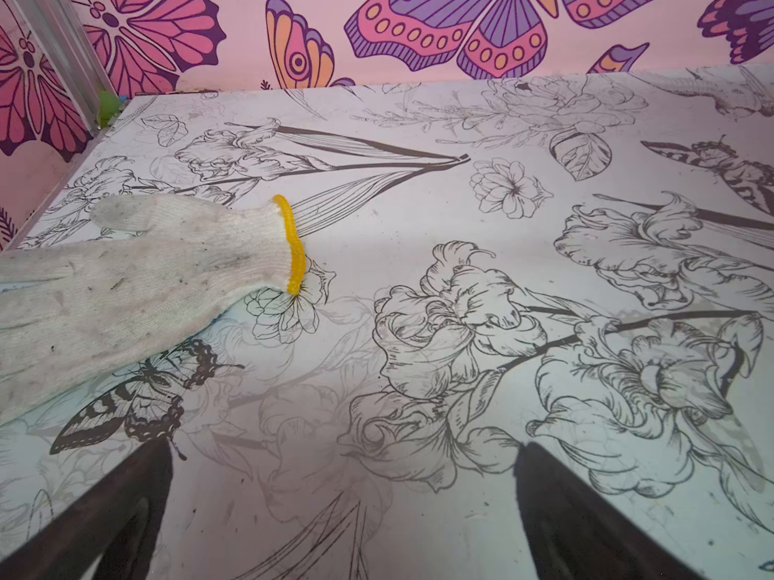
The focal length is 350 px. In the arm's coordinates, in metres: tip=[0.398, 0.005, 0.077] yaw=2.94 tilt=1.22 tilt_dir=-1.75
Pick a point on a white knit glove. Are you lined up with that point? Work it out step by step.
White knit glove: pixel (118, 291)
Going straight down, the gripper lands at: (346, 517)
Gap right in the picture ≈ -0.135 m
Gap up in the picture ≈ 0.108 m
Picture right, in the arm's axes = (cos(yaw), sin(yaw)) = (cos(2.94), sin(2.94)) = (-0.980, 0.200)
Picture up, in the arm's axes = (-sin(yaw), cos(yaw)) = (-0.200, -0.980)
Move = gap right · picture right + gap up · picture up = -0.135 · (-0.980, 0.200) + 0.108 · (-0.200, -0.980) = (0.111, -0.133) m
Goal = tip + move = (0.398, 0.005) + (0.111, -0.133) = (0.509, -0.128) m
Distance to move = √(0.111² + (-0.133)²) = 0.173 m
Lined up (within 0.02 m)? 0.173 ≥ 0.02, so no
